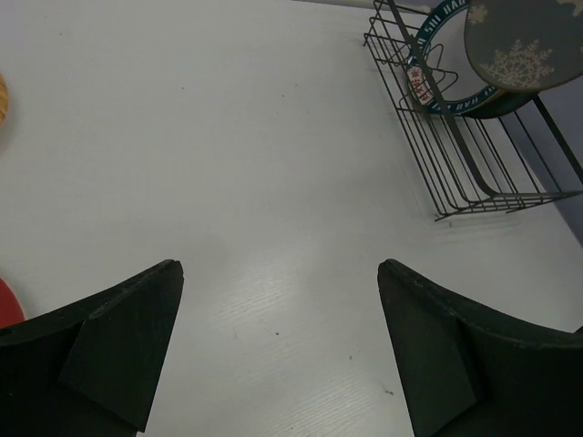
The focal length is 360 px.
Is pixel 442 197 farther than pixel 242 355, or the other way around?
pixel 442 197

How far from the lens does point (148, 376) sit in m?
0.11

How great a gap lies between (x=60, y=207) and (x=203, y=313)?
0.559ft

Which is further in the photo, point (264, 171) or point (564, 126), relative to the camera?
point (564, 126)

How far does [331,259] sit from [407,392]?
12.63 inches

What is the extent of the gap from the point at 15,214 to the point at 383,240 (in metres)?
0.41

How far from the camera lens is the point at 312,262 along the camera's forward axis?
1.382 feet

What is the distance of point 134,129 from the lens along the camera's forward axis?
40.2cm

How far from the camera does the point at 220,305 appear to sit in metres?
0.36

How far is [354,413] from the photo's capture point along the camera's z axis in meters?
0.37

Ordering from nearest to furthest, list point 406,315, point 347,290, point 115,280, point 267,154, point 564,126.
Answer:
point 406,315 < point 115,280 < point 347,290 < point 267,154 < point 564,126

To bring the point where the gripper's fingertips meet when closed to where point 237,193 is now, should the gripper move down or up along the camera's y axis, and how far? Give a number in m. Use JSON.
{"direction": "up", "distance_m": 0.052}

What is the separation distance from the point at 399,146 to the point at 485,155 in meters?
0.20

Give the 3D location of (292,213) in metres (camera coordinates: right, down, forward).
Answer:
(-0.001, -0.013, 0.439)

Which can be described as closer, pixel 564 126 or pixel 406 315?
pixel 406 315

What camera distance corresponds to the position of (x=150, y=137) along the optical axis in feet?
1.33

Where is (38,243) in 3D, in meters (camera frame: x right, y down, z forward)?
(-0.230, 0.018, 0.318)

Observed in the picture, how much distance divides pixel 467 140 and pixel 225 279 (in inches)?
20.78

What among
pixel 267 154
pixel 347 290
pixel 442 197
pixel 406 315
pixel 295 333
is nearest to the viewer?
pixel 406 315

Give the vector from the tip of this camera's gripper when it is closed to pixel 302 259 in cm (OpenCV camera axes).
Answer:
(1.6, 2.6, 26.8)

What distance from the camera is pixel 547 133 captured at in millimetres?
717

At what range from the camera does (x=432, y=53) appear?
0.60 meters

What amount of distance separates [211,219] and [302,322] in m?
0.15

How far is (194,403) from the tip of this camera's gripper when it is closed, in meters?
0.23

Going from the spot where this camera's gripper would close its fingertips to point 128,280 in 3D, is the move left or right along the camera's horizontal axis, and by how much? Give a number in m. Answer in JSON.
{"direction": "left", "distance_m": 0.048}

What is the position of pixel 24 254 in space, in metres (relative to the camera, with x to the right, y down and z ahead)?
(-0.237, 0.027, 0.309)

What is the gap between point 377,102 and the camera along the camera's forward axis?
1.963 feet
